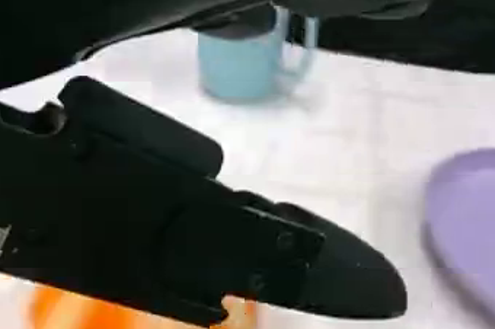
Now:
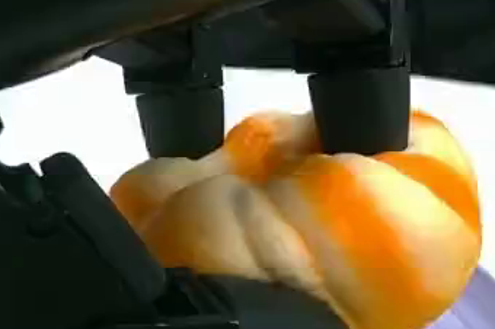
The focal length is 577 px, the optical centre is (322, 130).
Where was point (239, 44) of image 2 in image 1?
[438, 53]
